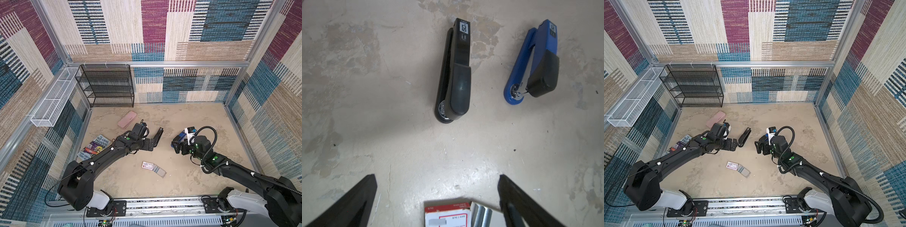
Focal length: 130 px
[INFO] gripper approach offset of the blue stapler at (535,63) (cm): 14.2
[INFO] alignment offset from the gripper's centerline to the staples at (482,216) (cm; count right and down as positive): [7.6, 14.2]
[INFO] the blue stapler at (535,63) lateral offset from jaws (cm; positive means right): 15.9
